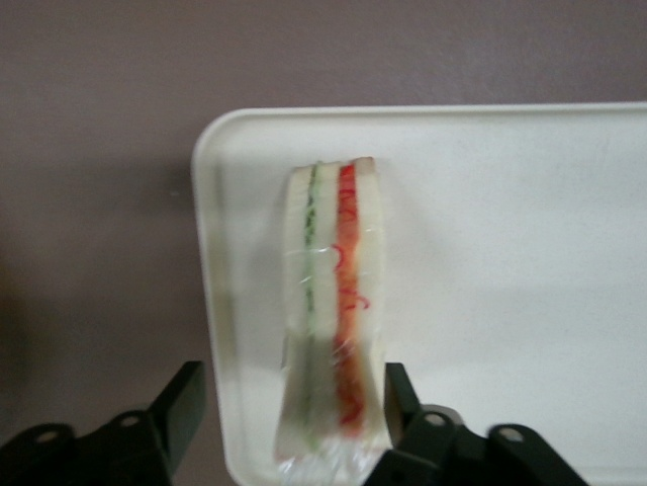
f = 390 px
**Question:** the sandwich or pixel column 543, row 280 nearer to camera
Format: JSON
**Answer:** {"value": "sandwich"}

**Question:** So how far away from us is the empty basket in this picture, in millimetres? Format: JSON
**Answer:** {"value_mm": null}

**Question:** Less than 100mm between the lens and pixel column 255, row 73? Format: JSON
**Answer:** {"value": false}

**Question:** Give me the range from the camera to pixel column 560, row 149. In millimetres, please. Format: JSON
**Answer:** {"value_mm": 222}

